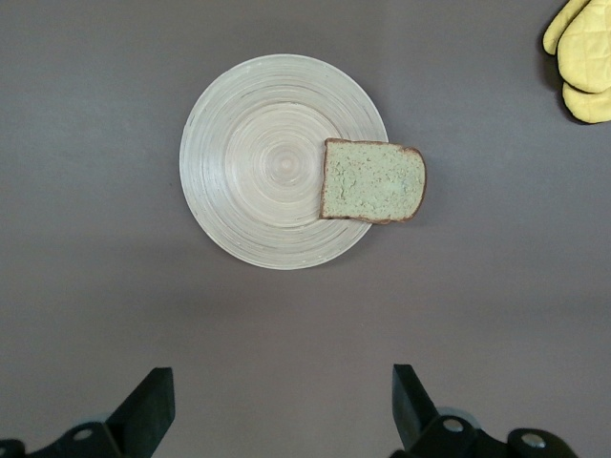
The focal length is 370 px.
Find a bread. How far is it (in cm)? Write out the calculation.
Location: (374, 183)
Edges: (324, 178), (425, 186)
Size in the image = √((425 − 324)² + (186 − 178)²) = 101 px
True size ≈ 13.8 cm
Distance from the camera = focal length × true size / size in the image = 370 × 13.8 / 101 = 50.6 cm
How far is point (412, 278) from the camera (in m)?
0.574
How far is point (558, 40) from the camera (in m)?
0.507
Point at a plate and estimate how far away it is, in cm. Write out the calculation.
Location: (260, 124)
Edges: (259, 265), (301, 55)
Size in the image = √((301 − 259)² + (265 − 55)²) = 214 px
True size ≈ 30.6 cm
Distance from the camera = focal length × true size / size in the image = 370 × 30.6 / 214 = 52.9 cm
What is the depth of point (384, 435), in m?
0.611
